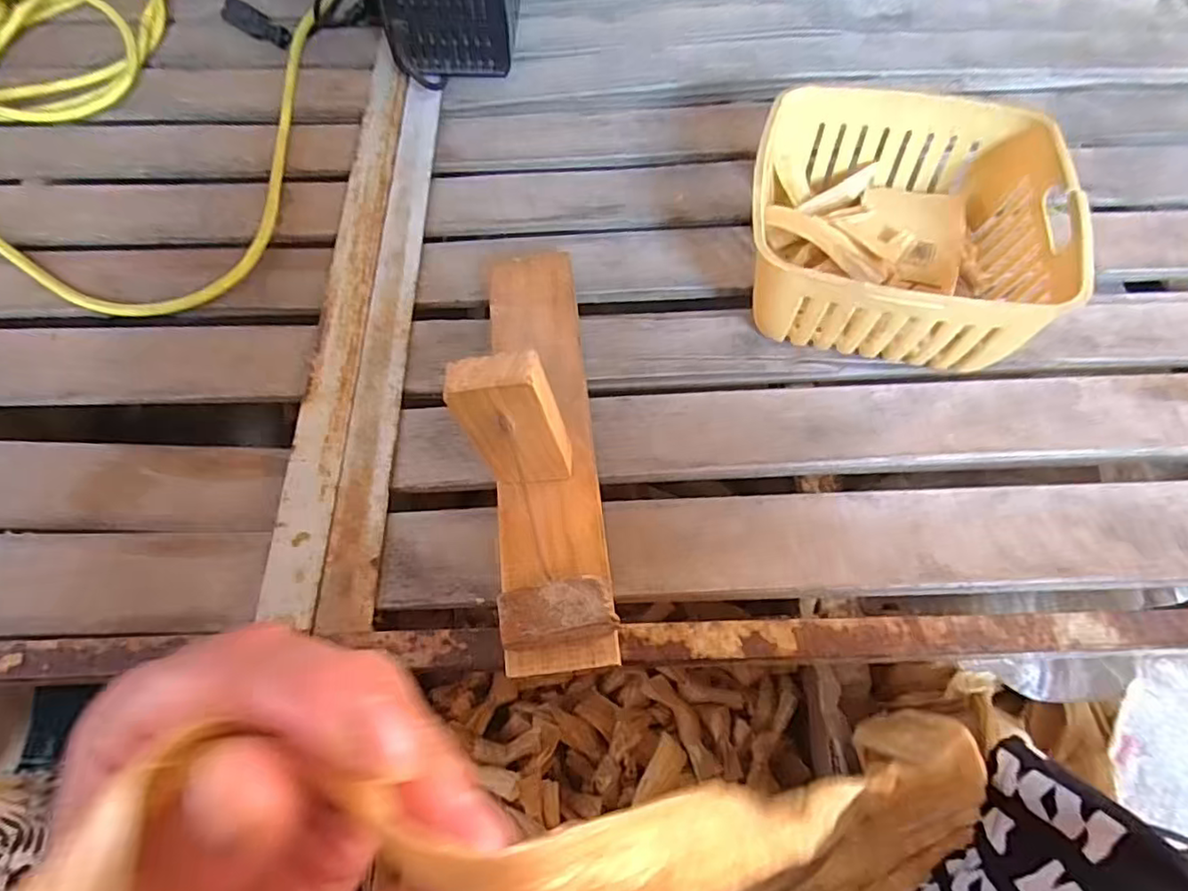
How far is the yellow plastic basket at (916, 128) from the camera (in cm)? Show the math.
Edges: (752, 229), (1093, 229)
Actual size ≈ 22.2 cm
Apparent size = 1093 - 752 = 341 px
Focal length ≈ 620 px
Distance = focal length · actual size / apparent size = 620 · 22.2 / 341 = 40.4 cm
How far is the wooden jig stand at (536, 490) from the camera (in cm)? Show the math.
Edges: (495, 263), (550, 676)
Actual size ≈ 23.0 cm
Apparent size = √((550 - 495)² + (676 - 263)²) = 417 px
Distance = focal length · actual size / apparent size = 620 · 23.0 / 417 = 34.2 cm
